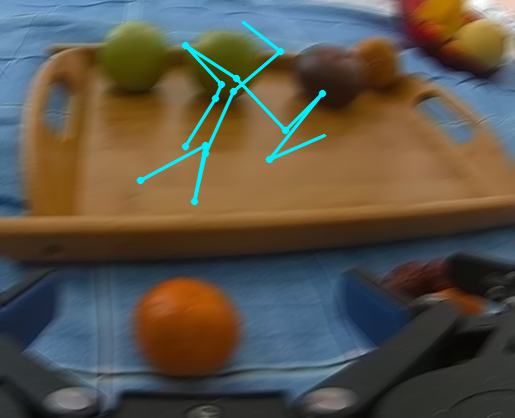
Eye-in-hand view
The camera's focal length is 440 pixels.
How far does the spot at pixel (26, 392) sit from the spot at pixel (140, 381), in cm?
11.0cm

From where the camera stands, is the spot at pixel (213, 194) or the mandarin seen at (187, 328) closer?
The mandarin seen at (187, 328)

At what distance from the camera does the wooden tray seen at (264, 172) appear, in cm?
28.6cm

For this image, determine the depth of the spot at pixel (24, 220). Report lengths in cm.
18.5cm

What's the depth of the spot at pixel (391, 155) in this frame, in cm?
33.6cm

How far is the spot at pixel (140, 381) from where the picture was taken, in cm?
16.2cm

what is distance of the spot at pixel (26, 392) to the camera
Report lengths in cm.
5.9cm

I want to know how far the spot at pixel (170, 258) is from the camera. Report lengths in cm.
21.5cm

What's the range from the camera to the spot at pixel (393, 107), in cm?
41.3cm

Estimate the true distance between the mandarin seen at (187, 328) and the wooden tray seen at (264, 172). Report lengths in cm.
15.0cm

